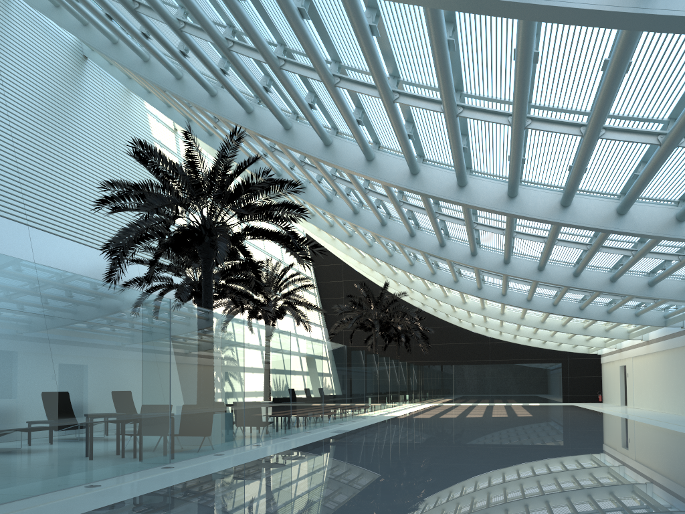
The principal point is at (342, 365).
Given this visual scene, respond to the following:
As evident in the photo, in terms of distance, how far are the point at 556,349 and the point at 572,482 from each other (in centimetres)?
3391

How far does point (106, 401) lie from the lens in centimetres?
781

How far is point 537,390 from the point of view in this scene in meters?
38.7

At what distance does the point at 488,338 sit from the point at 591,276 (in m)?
25.0

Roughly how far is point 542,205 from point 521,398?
98.2 feet

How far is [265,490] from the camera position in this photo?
7.05m

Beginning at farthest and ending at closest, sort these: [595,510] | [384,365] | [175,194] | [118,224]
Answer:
[384,365], [118,224], [175,194], [595,510]

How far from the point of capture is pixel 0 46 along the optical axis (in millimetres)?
16565

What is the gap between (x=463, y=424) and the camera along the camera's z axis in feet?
61.8

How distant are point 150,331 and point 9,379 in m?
2.74

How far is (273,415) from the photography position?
1365cm

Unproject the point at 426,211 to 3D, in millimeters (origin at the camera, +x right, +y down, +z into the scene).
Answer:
(2072, -3794, 14396)

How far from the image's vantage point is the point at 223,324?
11220 millimetres

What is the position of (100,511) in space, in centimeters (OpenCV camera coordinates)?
(-246, 149, 594)

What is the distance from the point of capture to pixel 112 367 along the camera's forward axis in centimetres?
794

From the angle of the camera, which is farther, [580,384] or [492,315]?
[580,384]

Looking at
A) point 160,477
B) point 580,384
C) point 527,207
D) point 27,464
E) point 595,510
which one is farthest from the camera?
point 580,384

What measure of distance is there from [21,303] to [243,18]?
4681 mm

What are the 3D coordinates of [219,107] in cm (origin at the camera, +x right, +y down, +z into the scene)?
(-263, -550, 1243)

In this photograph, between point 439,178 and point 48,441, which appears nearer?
point 48,441

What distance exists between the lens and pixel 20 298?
21.1 ft

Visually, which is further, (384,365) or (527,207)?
(384,365)

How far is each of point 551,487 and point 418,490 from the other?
1647mm
